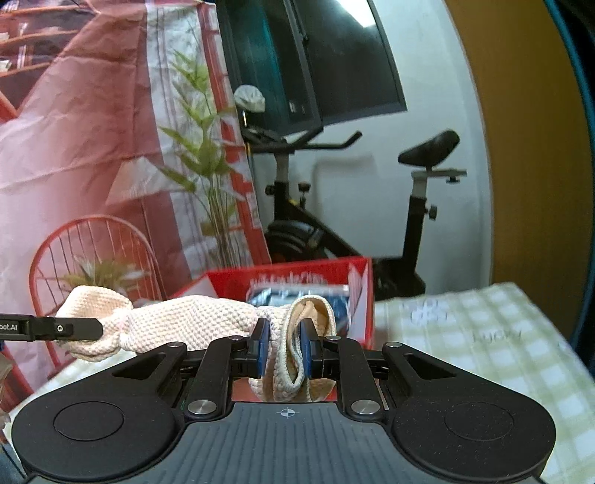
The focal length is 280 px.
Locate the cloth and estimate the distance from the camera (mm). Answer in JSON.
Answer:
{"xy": [193, 320], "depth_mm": 164}

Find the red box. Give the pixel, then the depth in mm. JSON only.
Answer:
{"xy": [230, 277], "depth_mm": 503}

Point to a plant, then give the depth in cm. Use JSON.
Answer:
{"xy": [208, 168], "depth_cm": 93.4}

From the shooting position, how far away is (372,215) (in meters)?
1.269

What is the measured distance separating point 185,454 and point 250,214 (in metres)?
1.097

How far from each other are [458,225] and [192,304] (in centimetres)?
121.9

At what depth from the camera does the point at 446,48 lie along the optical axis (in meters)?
0.775

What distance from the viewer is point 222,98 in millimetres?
955

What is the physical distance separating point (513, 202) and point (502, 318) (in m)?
0.282

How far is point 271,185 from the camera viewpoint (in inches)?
47.41

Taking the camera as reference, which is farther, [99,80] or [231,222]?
[231,222]

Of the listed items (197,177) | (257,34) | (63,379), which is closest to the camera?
(63,379)

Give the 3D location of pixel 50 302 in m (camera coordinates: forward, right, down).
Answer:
(0.510, -0.598, 0.108)

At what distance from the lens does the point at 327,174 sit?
4.379 ft

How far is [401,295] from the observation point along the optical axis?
40.71 inches

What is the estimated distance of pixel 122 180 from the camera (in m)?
0.676

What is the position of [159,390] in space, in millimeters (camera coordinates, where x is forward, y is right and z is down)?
(61, -32, 33)

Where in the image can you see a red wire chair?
(93,253)

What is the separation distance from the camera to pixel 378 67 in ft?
3.593

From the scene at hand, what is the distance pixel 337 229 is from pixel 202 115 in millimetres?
845

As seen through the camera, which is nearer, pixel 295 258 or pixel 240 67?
pixel 295 258
